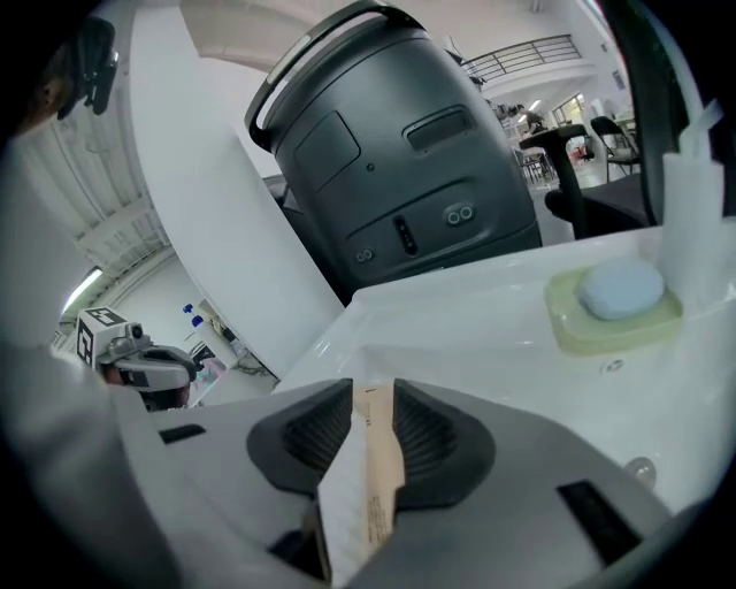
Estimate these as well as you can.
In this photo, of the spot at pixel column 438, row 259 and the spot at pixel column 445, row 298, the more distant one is the spot at pixel column 438, row 259.
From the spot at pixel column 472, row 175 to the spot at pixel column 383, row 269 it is 28.0 cm.
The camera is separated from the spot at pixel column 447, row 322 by 19.2 cm.
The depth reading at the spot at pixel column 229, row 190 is 28.6 cm.
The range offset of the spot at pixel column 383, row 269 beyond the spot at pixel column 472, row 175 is 17.6 cm.
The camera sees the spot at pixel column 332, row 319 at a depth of 45.9 cm.
